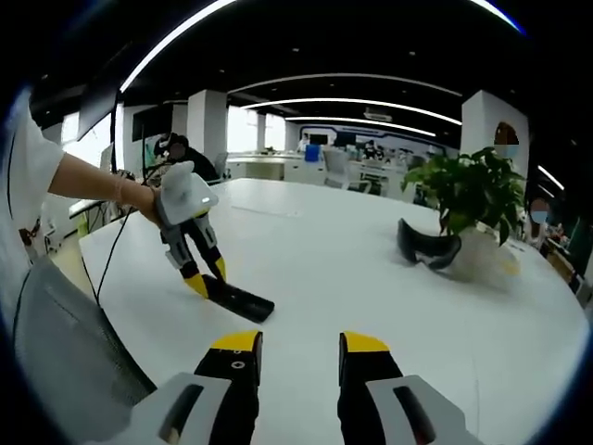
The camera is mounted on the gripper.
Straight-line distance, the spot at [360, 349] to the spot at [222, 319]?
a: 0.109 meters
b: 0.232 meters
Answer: b: 0.232 meters
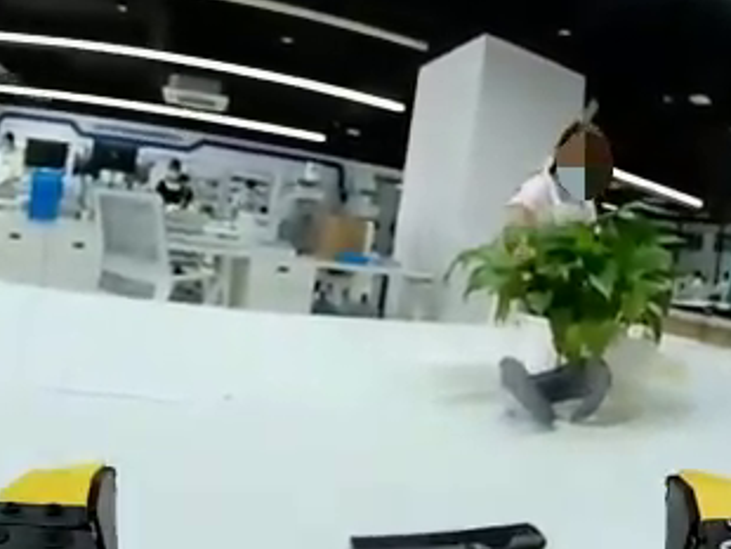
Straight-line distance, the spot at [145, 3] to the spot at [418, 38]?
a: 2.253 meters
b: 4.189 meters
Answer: a: 2.253 meters
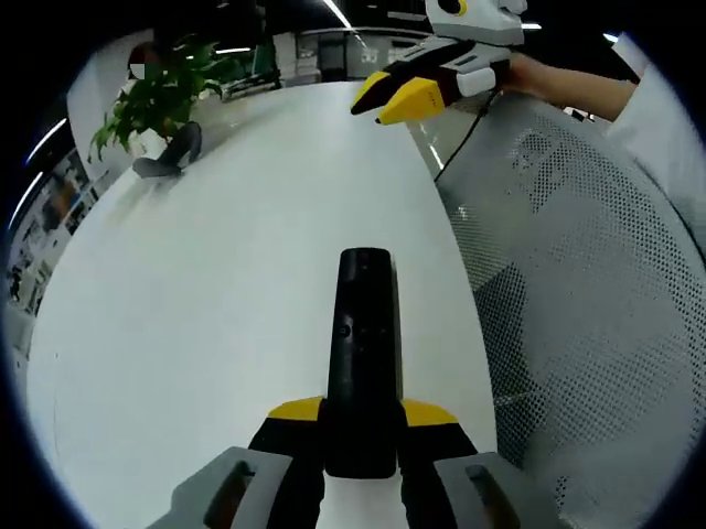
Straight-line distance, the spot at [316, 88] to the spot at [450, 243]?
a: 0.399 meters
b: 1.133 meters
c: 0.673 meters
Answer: b: 1.133 meters
